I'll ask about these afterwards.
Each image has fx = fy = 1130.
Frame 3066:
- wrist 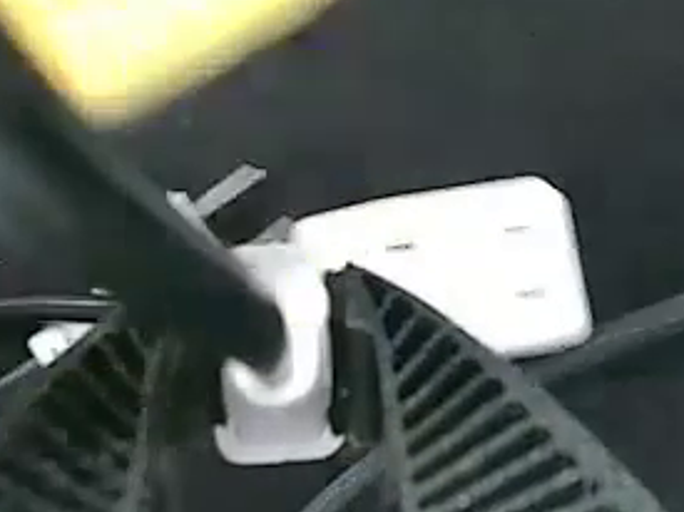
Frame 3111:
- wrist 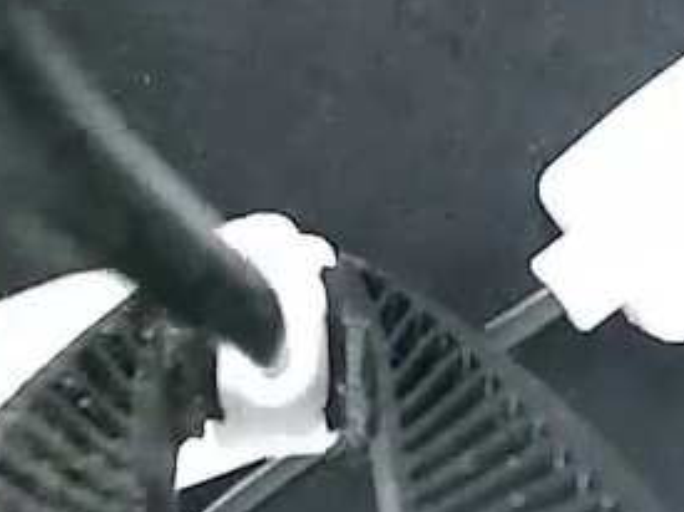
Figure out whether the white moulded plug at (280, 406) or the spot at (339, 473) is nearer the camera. white moulded plug at (280, 406)
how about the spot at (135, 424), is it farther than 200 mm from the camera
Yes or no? no
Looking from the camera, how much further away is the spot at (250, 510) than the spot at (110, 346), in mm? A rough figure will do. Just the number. 55
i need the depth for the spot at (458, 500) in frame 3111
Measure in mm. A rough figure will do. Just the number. 95
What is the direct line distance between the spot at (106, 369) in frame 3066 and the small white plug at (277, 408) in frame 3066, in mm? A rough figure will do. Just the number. 21
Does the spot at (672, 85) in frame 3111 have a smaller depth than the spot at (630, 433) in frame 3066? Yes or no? yes
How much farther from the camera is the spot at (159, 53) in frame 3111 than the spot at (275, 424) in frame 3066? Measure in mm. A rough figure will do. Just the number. 39
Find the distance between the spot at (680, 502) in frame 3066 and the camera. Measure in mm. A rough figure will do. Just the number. 211
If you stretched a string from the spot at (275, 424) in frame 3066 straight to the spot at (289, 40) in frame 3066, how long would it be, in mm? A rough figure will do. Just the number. 122
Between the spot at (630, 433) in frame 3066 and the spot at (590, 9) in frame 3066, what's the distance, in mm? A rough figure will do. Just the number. 86
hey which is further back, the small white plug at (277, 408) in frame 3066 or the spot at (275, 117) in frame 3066 spot at (275, 117) in frame 3066
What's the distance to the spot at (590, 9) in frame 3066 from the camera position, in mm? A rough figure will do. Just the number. 230
